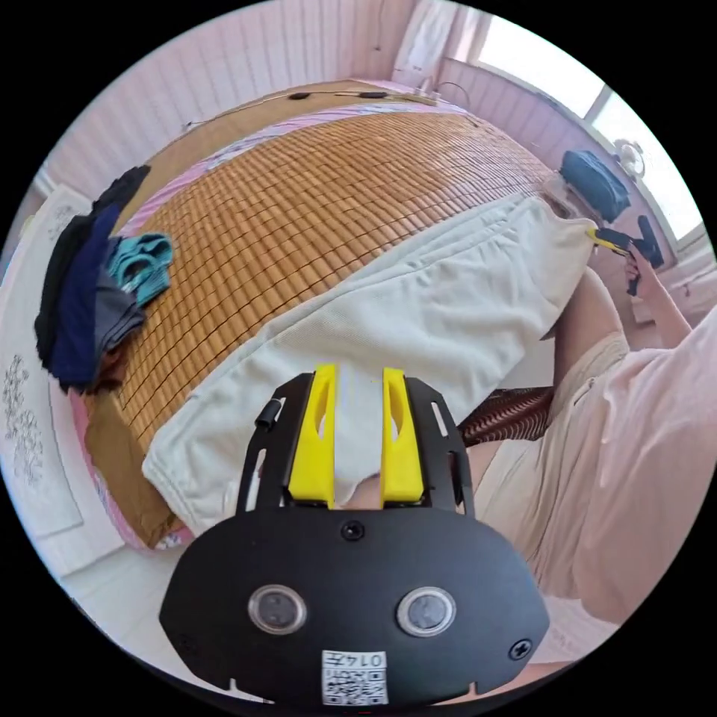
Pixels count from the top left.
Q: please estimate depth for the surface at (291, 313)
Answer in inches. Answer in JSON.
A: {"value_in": 10.7}
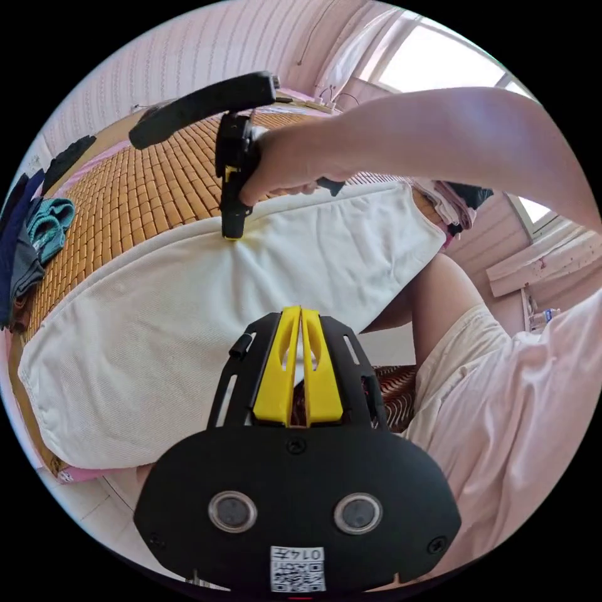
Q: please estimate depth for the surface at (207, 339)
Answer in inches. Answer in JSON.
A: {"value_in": 8.4}
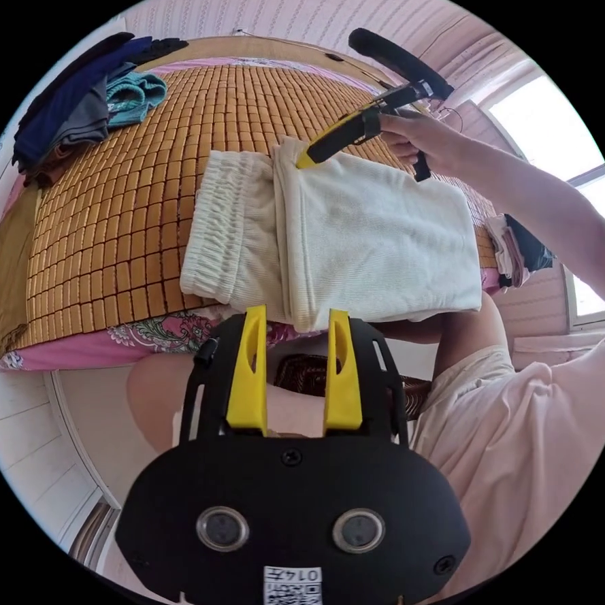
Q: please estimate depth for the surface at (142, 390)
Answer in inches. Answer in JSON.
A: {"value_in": 7.6}
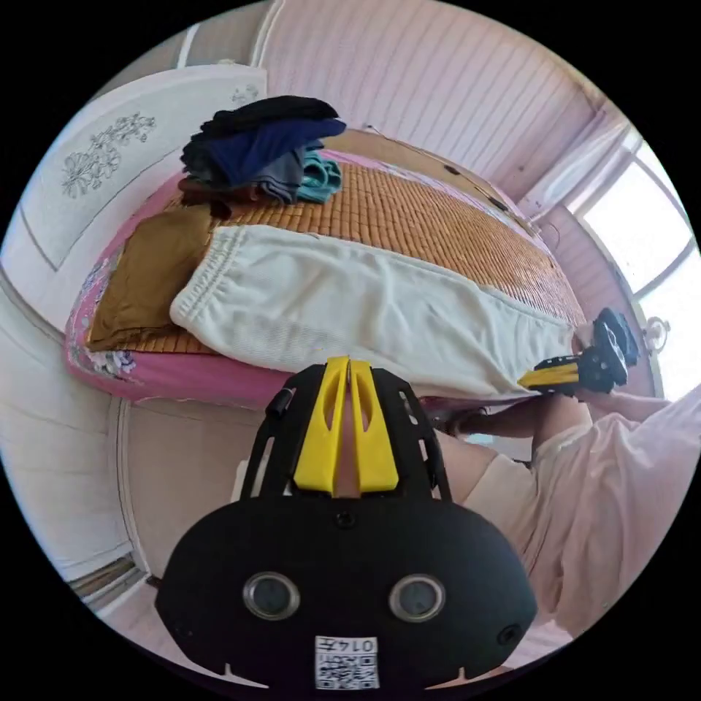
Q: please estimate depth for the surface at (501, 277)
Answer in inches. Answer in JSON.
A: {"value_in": 23.2}
